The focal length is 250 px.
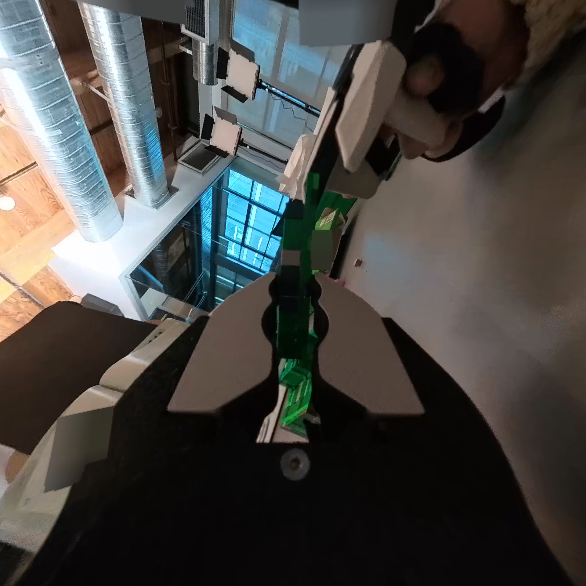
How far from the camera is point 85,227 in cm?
258.1

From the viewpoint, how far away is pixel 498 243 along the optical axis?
0.457ft

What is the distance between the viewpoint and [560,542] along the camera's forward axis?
0.07 meters

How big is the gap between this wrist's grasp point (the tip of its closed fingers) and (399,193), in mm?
286

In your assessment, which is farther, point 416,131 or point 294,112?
point 294,112

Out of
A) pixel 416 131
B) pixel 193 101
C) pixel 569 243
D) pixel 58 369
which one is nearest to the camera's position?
pixel 569 243

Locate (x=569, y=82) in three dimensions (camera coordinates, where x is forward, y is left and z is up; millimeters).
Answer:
(140, -158, 120)

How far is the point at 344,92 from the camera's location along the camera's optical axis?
0.578 ft

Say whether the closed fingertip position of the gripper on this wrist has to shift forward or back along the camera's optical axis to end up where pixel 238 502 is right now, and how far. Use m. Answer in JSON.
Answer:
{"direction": "back", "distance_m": 0.100}

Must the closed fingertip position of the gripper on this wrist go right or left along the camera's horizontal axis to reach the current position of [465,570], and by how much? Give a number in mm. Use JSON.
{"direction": "right", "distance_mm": 26}

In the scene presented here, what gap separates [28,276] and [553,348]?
11.875 ft

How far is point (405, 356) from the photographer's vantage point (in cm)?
7.9

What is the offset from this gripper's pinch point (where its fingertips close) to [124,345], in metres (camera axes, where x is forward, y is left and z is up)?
(0.399, 0.372, -0.125)

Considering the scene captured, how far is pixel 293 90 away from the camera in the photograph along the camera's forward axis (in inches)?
145.24

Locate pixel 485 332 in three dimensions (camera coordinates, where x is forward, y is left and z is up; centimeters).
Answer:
(12.3, -9.6, -2.0)

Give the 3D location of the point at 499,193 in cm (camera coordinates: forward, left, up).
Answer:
(15.5, -13.1, 6.3)

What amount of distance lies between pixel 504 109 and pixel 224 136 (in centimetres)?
216.3

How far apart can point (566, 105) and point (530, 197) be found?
0.189ft

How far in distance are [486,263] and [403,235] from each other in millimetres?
137

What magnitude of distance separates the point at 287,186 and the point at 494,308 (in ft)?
2.12

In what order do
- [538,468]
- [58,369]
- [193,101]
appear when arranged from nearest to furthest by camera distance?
[538,468], [58,369], [193,101]

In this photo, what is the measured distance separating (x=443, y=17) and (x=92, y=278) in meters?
3.69

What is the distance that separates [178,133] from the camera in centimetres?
404.9

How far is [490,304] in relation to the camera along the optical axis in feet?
0.42

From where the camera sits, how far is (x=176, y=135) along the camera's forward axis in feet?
13.13

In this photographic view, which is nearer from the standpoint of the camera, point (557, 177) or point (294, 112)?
point (557, 177)

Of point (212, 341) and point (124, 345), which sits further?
point (124, 345)
